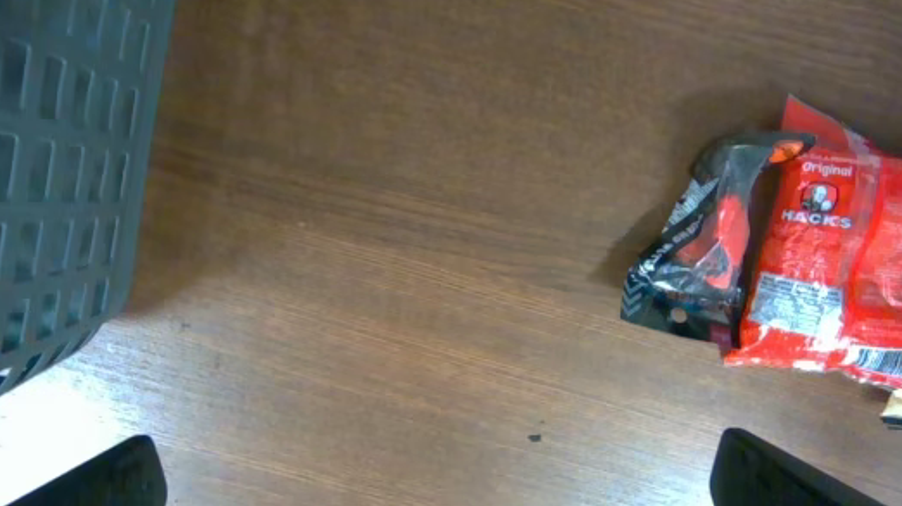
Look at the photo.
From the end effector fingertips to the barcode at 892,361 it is 34.6 cm.
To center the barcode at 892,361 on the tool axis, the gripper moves 26.1 cm to the right and 11.9 cm down.
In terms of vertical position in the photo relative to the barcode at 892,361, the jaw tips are further down.
